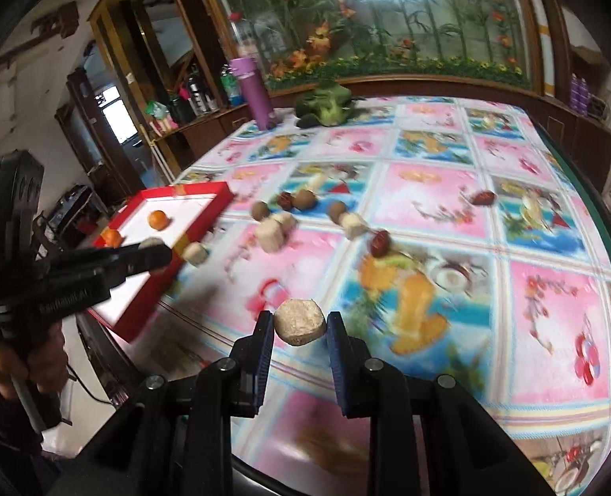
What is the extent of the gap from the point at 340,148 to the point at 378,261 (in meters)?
0.25

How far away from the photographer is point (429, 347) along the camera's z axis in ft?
0.45

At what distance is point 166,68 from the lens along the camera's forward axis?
1.50 metres

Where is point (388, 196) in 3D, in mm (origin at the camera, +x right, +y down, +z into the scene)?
(93, -58, 257)

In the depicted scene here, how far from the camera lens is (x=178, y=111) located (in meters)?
1.40

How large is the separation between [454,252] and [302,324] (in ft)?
0.50

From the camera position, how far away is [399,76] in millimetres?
938

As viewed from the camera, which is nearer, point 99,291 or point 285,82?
point 99,291

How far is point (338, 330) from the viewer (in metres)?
0.10

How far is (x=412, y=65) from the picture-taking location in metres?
0.91

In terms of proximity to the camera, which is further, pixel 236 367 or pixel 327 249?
pixel 327 249

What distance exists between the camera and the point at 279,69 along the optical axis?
1185mm

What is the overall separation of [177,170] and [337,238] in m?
2.24

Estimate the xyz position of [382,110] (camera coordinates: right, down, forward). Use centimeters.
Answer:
(17.6, -31.6, 47.5)

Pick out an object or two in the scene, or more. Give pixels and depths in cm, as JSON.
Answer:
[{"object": "rounder beige chunk", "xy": [300, 322], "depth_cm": 11.3}]

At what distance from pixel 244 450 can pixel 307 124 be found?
0.55 m

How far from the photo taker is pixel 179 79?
60.70 inches

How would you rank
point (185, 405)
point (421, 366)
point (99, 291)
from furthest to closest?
point (421, 366) → point (99, 291) → point (185, 405)
